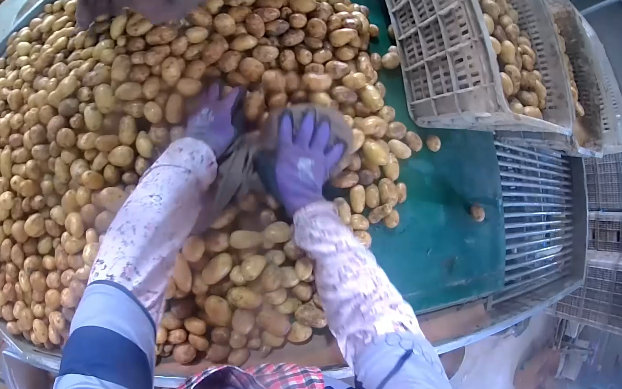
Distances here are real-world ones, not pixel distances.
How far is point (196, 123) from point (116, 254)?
243 mm

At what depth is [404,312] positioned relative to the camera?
0.310 meters

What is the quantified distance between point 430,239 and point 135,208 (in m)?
0.585

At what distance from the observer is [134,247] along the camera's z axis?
0.743 feet

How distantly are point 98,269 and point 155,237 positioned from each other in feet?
0.235

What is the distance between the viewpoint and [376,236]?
1.861 feet

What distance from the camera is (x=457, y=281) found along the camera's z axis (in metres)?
0.597

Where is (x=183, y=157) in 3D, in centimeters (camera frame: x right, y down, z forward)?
(-16.1, -5.1, 32.9)

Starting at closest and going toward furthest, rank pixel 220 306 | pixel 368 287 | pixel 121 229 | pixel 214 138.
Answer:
pixel 121 229 → pixel 368 287 → pixel 214 138 → pixel 220 306

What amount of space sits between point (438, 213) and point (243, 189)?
455 millimetres

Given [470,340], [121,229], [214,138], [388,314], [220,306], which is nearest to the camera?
[121,229]

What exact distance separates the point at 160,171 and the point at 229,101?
17.0 cm

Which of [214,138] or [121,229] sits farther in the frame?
[214,138]

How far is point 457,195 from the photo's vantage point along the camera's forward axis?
2.074ft

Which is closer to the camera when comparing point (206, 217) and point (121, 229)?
point (121, 229)

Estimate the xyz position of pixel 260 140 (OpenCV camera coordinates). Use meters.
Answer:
(-0.082, -0.089, 0.447)

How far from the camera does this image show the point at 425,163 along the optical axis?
0.616m

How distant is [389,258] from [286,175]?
299 millimetres

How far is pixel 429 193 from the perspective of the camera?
60.9cm

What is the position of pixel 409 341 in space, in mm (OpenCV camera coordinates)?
(112, 153, 258)

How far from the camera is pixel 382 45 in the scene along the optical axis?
628mm

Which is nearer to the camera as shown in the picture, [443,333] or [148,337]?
[148,337]

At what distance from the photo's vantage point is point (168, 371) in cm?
38.2
